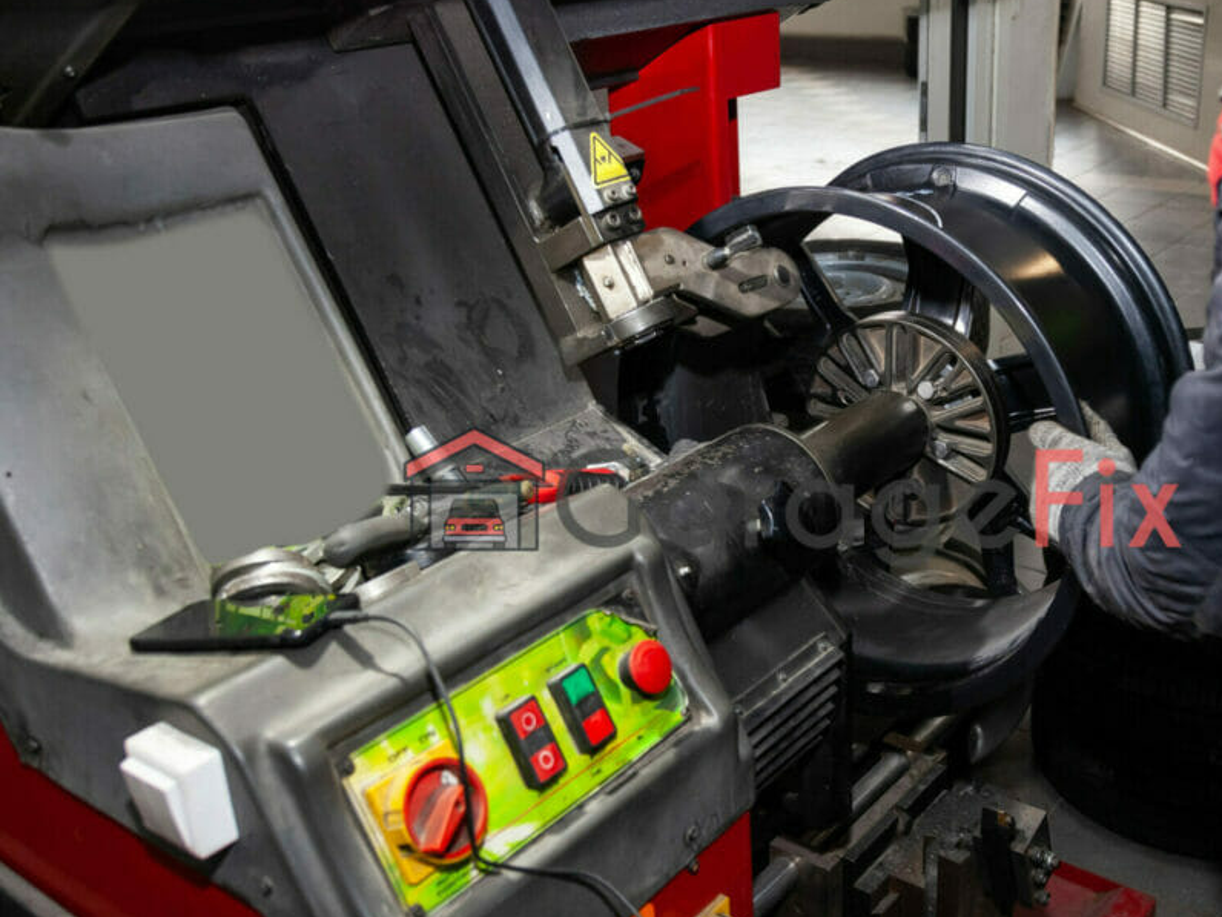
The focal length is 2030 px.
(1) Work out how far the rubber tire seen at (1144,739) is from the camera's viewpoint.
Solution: 7.6 ft
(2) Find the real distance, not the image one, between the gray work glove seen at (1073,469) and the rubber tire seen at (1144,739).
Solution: 2.3 ft
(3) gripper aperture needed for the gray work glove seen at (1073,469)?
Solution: 0.3 ft
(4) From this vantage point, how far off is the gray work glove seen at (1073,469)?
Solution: 5.6 ft
